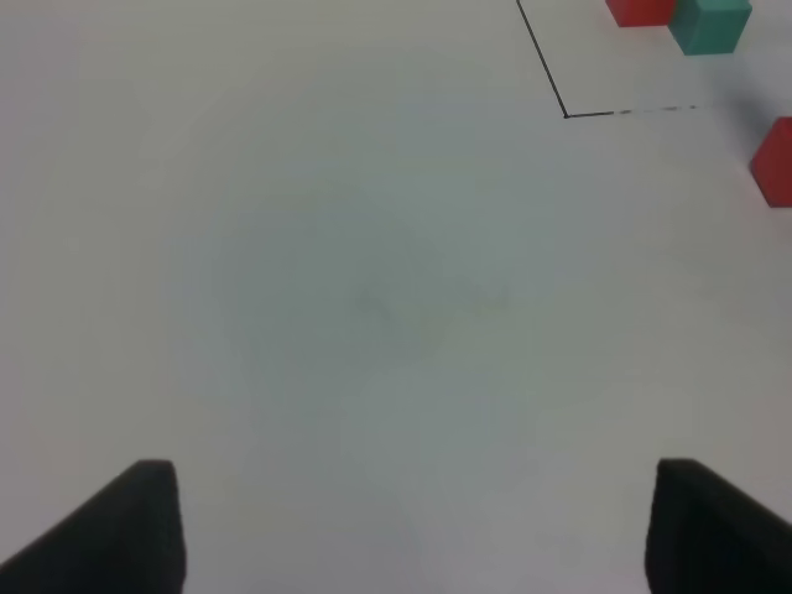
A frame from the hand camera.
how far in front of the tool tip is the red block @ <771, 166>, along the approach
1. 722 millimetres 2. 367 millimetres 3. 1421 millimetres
2.

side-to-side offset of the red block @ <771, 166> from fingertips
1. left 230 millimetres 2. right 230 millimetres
2.

